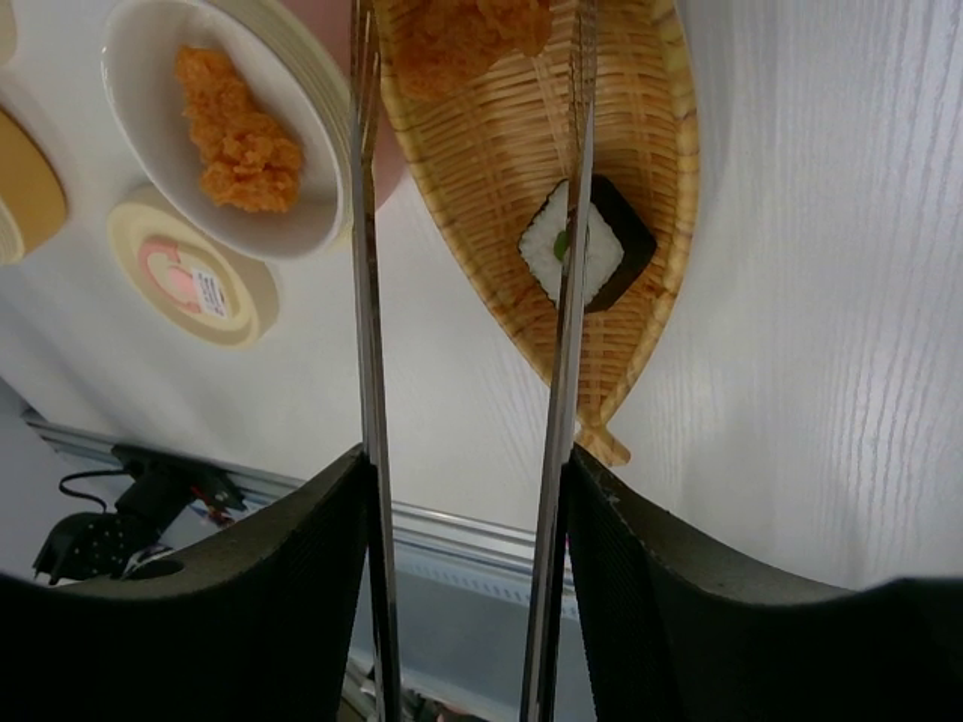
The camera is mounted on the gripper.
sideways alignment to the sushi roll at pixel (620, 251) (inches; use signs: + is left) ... -2
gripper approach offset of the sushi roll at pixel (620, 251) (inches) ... 3
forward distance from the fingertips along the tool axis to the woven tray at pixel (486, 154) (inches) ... 5
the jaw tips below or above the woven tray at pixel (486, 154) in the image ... below
